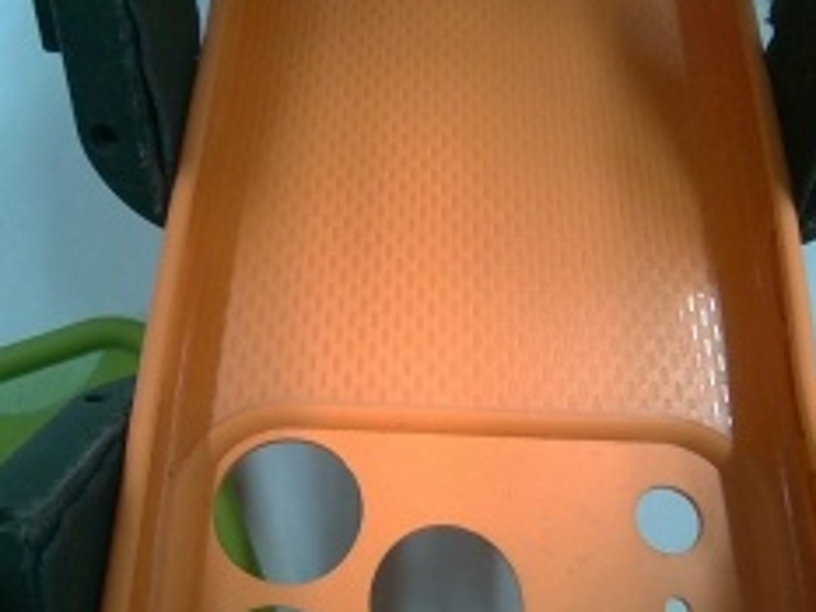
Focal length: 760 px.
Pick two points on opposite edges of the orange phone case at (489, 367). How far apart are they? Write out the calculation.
True size ≈ 6.9 cm
Edge pixels: (141, 367), (814, 367)
Size in the image = 814 − 141 = 673 px
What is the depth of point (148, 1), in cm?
8.3
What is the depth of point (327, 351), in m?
0.084
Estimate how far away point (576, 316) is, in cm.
8.6
